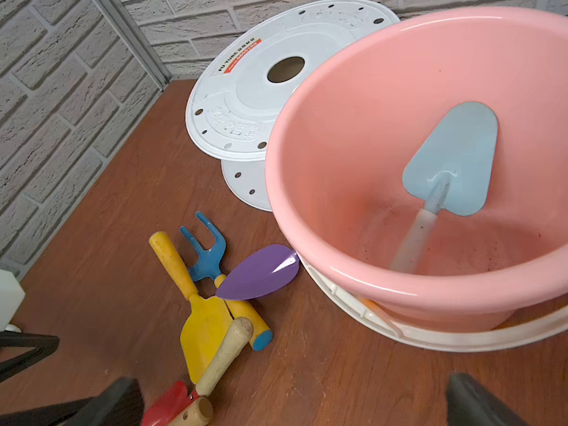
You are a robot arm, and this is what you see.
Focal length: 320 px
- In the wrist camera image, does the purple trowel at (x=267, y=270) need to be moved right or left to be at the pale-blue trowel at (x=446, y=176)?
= right
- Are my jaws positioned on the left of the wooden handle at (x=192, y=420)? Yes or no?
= No.
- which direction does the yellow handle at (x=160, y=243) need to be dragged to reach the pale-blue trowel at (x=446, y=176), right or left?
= right
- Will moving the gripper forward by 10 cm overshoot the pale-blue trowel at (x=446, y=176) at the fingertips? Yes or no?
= No.
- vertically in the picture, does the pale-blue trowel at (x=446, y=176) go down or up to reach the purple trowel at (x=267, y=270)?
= down
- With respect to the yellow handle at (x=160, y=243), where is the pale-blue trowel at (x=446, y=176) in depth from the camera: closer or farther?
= closer
